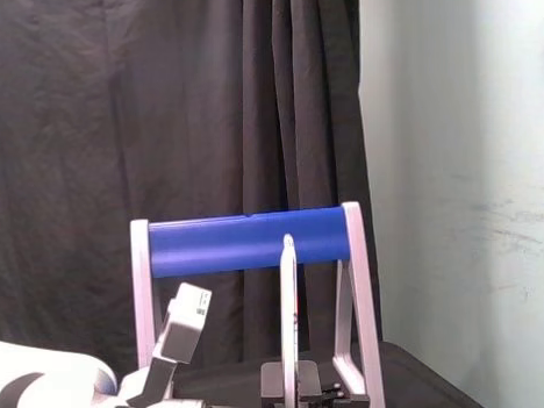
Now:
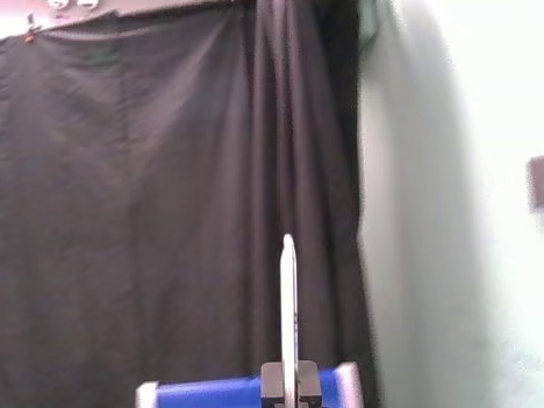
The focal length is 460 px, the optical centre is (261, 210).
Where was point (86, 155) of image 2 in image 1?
[57, 22]
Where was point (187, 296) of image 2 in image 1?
[174, 176]
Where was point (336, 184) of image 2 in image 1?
[336, 39]
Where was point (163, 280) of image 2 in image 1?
[148, 159]
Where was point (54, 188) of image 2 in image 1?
[24, 61]
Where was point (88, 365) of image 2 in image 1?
[74, 248]
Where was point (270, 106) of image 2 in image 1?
out of view
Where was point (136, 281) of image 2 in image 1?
[120, 161]
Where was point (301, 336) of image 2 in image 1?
[296, 203]
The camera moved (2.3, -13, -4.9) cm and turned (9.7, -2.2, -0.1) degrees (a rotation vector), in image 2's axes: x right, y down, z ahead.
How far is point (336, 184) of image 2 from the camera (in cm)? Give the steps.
Match in image 1: (336, 39)
Lens distortion: small
Corrected for the turn = (336, 39) rotated by (-9.7, 2.2, 0.1) degrees = (351, 122)
Shift in y = 122 - 184 = -62 px
Pixels from centre = 122 - 210 = -88 px
Depth = (focal length * move down - pixels from centre * move ahead) / shift = (460 * (-13) - (-88) * (-4.9)) / (-62) = (-5980 - 431.2) / (-62) = -6411.2 / (-62) = 103.4 cm
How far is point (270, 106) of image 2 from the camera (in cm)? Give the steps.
Match in image 1: out of view, so can't triangulate
Depth ≈ 119.1 cm
